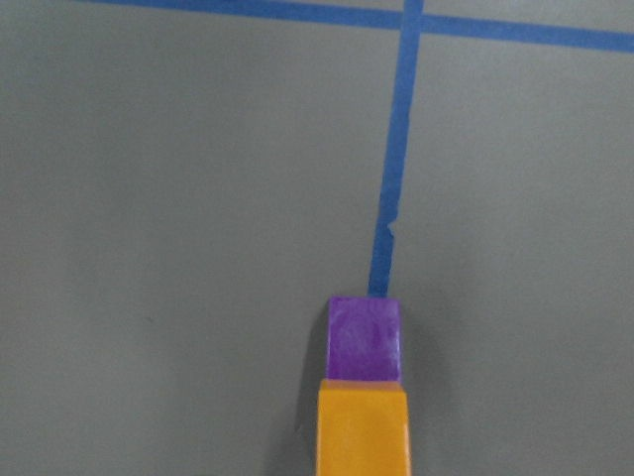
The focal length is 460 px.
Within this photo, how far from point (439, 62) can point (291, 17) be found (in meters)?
0.079

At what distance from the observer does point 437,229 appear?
0.730ft

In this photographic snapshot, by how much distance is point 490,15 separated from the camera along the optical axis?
231 millimetres

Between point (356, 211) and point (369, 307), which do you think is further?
point (356, 211)

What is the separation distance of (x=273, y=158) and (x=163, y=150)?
57 millimetres

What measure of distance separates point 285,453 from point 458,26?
22.7cm

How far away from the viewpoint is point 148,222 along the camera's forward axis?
0.760ft

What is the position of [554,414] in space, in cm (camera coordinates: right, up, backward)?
(10.9, -8.2, -21.1)

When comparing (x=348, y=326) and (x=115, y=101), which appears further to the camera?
(x=115, y=101)

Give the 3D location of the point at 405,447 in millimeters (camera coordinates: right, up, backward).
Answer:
(30, -72, -157)

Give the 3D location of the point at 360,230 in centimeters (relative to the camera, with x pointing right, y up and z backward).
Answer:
(2.1, 0.3, -22.5)

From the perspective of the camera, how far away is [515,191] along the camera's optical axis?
22.2 centimetres

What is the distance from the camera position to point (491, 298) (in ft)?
0.715

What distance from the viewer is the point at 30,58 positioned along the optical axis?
0.800 feet

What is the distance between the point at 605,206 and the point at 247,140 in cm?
17.8

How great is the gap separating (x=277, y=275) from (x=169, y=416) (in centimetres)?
8.5

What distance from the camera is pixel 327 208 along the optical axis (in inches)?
8.93

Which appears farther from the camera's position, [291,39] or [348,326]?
[291,39]

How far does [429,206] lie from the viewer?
22.4 centimetres

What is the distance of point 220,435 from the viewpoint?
0.719 ft

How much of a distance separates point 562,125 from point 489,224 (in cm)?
6.1
